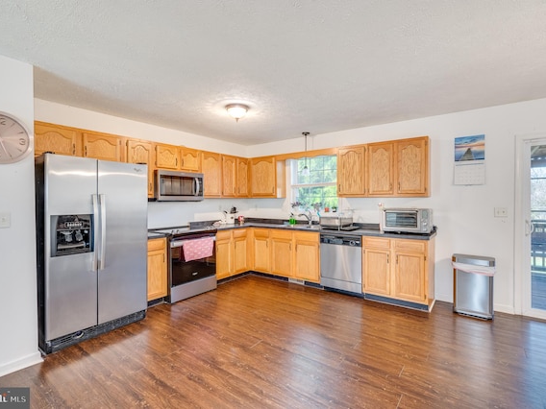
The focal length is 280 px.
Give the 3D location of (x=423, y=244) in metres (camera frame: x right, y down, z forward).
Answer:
(1.77, 0.47, 3.32)

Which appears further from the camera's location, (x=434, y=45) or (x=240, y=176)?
(x=240, y=176)

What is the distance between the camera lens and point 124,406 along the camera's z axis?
1.82 meters

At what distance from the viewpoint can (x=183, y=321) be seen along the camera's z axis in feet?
10.2

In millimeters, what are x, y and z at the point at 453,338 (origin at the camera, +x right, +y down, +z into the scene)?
(1721, 1282, 2696)

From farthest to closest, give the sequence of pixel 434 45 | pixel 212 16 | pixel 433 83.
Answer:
pixel 433 83
pixel 434 45
pixel 212 16

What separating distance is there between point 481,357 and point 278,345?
171 cm

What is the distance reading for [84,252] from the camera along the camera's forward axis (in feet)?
8.71

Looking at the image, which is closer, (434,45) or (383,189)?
(434,45)

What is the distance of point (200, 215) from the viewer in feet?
15.8

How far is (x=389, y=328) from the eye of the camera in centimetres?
291

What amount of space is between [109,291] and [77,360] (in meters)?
0.66

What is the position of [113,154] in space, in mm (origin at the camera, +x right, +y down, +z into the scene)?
(-1951, -618, 3425)

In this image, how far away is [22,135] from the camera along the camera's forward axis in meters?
2.25

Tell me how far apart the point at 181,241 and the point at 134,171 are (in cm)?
111

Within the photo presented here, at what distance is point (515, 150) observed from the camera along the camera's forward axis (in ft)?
10.7

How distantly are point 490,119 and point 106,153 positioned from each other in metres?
4.63

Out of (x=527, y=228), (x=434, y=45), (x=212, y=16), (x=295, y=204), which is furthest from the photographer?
(x=295, y=204)

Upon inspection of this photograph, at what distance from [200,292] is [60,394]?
207cm

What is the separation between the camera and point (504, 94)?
2.98 meters

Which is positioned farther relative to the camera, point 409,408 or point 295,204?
point 295,204

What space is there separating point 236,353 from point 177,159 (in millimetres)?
2763

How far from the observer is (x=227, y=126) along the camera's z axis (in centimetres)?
412
